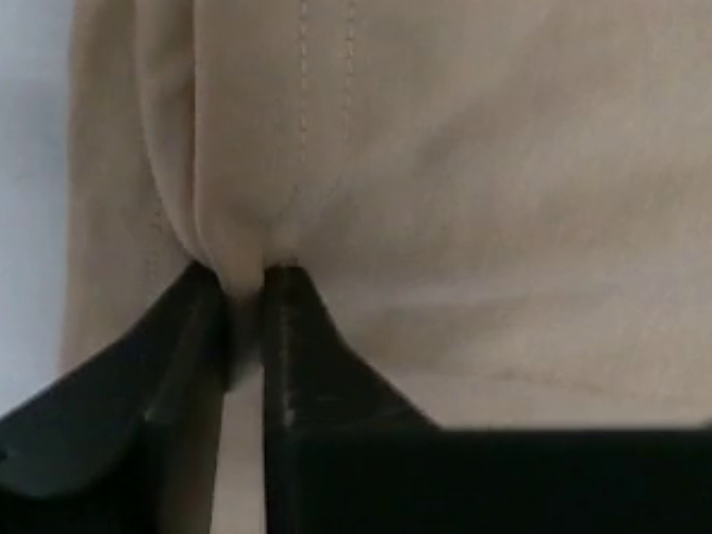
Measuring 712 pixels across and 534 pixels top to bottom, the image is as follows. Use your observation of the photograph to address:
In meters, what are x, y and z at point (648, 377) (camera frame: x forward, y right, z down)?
(0.167, 0.050, 0.019)

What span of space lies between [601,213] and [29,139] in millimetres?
87

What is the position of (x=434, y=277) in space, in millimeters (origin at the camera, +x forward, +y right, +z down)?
(151, 12, 1)

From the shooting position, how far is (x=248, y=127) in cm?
13.4

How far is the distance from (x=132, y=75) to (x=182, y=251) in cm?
3.1

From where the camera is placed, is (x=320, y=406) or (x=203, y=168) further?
(x=203, y=168)

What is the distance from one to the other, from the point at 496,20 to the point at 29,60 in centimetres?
6.6

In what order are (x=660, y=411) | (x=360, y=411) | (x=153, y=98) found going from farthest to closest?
(x=660, y=411), (x=153, y=98), (x=360, y=411)

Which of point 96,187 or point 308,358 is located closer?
point 308,358

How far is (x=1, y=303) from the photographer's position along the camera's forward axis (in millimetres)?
160

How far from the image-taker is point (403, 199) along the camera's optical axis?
0.466 feet

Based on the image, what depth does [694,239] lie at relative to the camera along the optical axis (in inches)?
5.84

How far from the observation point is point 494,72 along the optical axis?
0.130 metres

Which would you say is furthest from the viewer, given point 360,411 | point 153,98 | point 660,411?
point 660,411

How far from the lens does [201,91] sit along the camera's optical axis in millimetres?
129

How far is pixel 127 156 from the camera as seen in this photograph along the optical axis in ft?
0.454

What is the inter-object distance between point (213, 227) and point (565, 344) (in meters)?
0.063

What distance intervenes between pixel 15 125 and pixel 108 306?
1.39 inches

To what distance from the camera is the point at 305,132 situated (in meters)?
0.135

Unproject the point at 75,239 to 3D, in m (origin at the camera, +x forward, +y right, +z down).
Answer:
(0.149, -0.046, -0.004)

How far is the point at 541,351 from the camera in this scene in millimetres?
162

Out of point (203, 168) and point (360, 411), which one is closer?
point (360, 411)

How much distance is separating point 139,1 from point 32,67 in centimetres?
2.0
